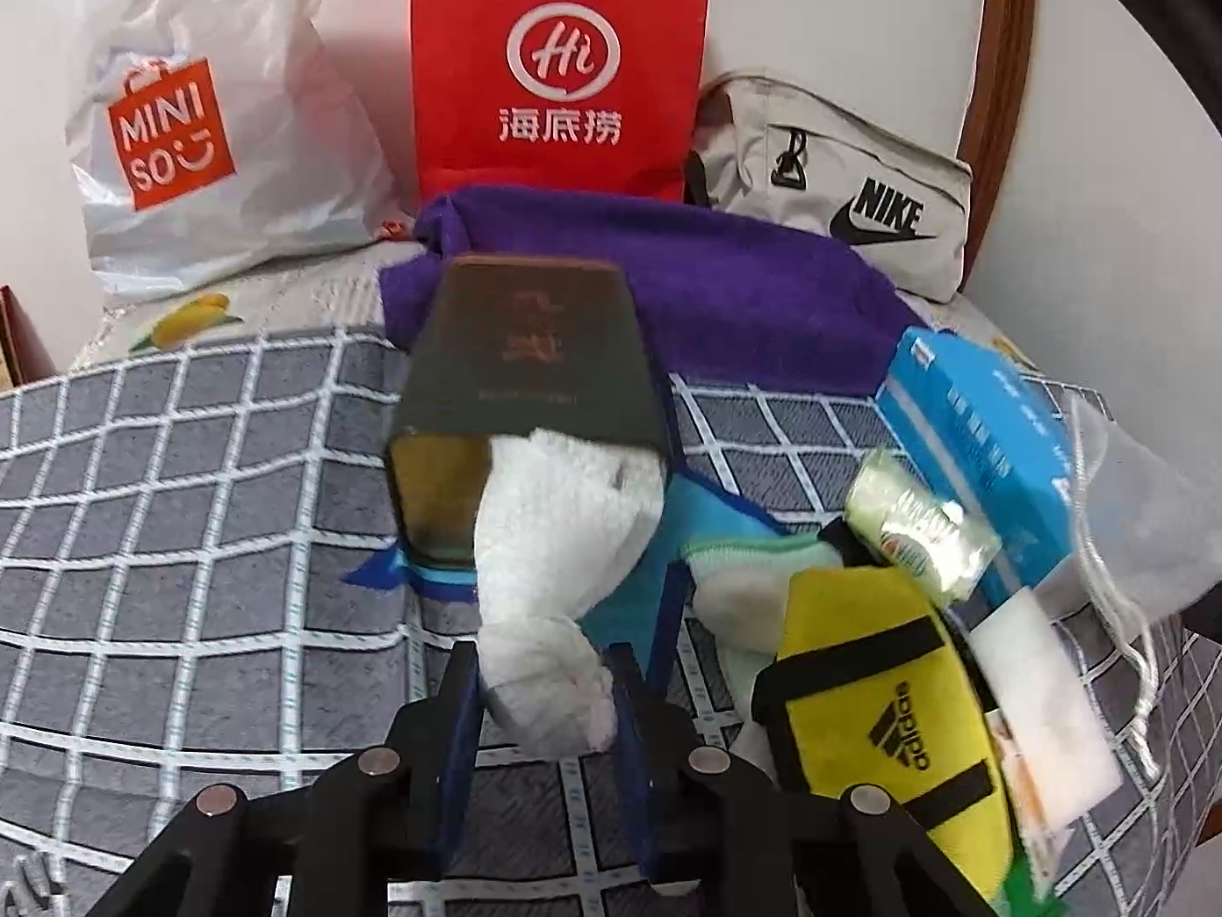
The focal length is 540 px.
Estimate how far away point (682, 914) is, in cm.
11.2
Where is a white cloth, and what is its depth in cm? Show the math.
Pixel: (571, 511)
Edge pixels: (525, 749), (582, 441)
Span in pixels = sqrt((582 - 525)^2 + (749 - 441)^2) = 313 px
Actual span: about 7.5 cm
Depth = focal length * actual span / span in pixels = 540 * 7.5 / 313 = 12.9 cm
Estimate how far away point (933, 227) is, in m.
0.375
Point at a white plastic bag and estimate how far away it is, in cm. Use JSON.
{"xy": [220, 143], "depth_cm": 23.2}
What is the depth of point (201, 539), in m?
0.179
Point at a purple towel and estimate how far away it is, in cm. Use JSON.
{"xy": [776, 337], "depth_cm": 24.5}
